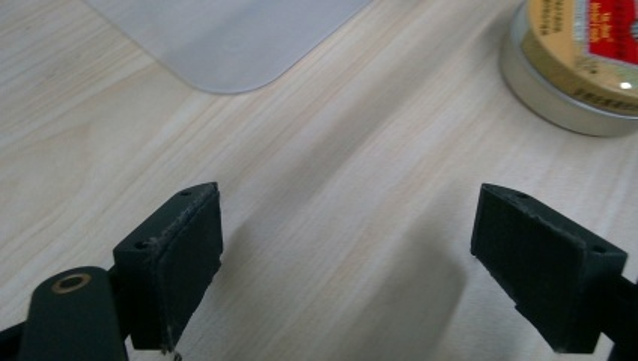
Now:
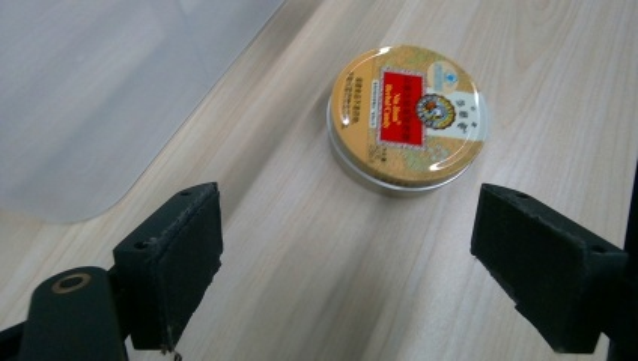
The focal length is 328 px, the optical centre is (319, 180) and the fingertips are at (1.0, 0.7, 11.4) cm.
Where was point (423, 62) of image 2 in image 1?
out of view
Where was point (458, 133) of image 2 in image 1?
out of view
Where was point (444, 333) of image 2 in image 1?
out of view
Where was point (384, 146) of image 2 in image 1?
[594, 59]
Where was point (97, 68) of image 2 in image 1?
out of view
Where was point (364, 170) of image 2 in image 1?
[560, 86]
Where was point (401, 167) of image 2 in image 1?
[616, 82]
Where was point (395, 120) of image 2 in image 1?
[605, 37]
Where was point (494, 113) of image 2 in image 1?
out of view
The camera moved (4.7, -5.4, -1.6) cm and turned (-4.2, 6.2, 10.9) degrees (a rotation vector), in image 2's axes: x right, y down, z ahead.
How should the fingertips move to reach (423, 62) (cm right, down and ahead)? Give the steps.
Same point in image 1: out of view, so can't triangulate
Depth: about 15.3 cm
Right of the camera = (x - centre x) * depth / focal length = (423 - 319) * 15.3 / 328 = 4.9 cm
Down from the camera = (y - centre y) * depth / focal length = (62 - 180) * 15.3 / 328 = -5.5 cm
From the fingertips = (right, down, depth) - fingertips = (4.9, -5.5, 15.3) - (1.0, 0.7, 11.4) = (3.9, -6.2, 3.9) cm
Between the fingers? no
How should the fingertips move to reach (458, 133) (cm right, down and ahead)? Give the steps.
Same point in image 1: out of view, so can't triangulate
Depth: about 14.0 cm
Right of the camera = (x - centre x) * depth / focal length = (458 - 319) * 14.0 / 328 = 5.9 cm
Down from the camera = (y - centre y) * depth / focal length = (133 - 180) * 14.0 / 328 = -2.0 cm
From the fingertips = (right, down, depth) - fingertips = (5.9, -2.0, 14.0) - (1.0, 0.7, 11.4) = (4.9, -2.7, 2.6) cm
Between the fingers? no
